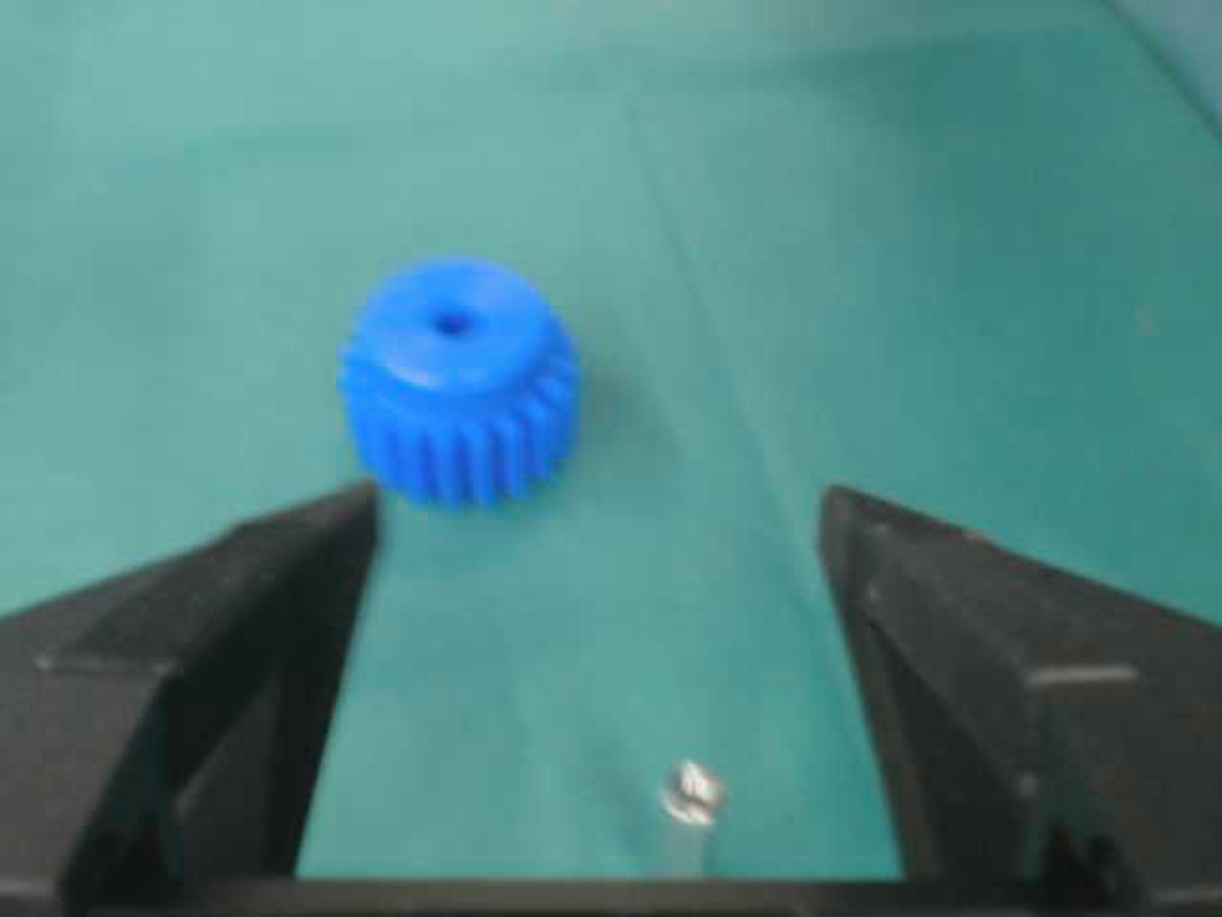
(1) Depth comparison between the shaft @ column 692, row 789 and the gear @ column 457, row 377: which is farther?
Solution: Probably the gear.
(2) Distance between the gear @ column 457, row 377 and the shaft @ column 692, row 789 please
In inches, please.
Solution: Looks like 4.9in.
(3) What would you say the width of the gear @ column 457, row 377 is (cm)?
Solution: Around 6.6cm across.
